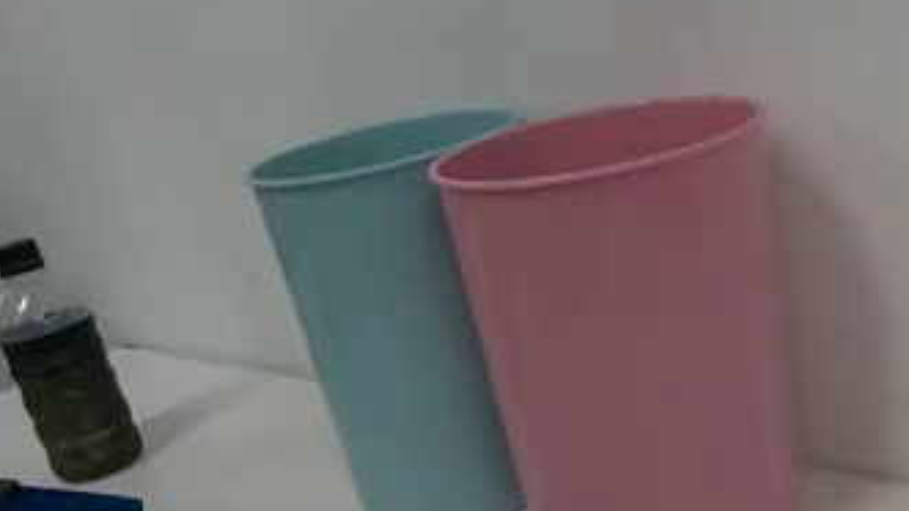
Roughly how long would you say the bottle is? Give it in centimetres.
18cm
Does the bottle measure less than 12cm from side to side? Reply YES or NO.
YES
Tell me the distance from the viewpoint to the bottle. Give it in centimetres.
80cm
